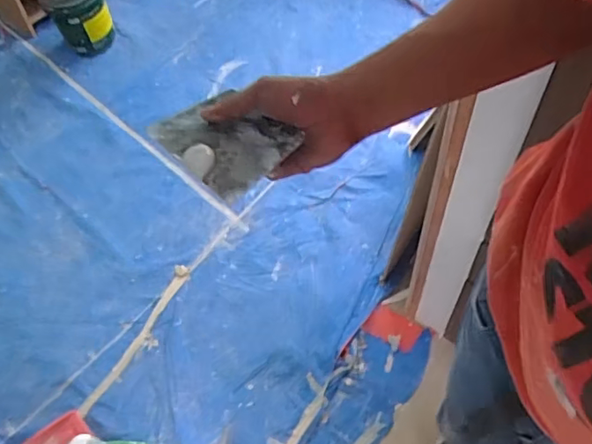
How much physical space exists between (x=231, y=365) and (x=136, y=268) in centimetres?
56.7

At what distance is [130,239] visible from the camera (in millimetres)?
2295

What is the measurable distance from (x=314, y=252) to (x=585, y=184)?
1.940 metres

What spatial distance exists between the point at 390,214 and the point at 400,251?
0.224m

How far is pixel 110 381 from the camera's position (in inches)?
78.95

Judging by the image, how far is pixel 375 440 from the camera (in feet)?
6.164

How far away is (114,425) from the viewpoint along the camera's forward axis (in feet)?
6.230

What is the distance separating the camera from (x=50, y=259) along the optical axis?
2.251 meters

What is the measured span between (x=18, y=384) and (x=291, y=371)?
0.990 meters

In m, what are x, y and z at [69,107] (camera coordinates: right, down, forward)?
(-1.071, -0.537, 2.657)

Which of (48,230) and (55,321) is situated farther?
(48,230)

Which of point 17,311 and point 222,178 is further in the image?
point 17,311

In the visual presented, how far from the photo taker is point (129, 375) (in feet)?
6.561

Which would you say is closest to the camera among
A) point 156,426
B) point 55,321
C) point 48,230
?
point 156,426

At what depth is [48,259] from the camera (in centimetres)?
225.2

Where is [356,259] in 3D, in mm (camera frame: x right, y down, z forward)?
(233, 147, 2210)

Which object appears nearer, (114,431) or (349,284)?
(114,431)

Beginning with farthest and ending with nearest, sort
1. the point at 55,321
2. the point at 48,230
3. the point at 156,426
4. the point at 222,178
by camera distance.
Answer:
the point at 48,230 > the point at 55,321 > the point at 156,426 > the point at 222,178

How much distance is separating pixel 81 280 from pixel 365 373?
1.145m

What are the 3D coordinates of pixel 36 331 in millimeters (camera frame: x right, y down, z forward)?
(-977, 413, 2093)

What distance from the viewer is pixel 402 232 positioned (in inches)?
81.72

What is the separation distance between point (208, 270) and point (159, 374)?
43.2cm

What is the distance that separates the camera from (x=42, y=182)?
7.946ft
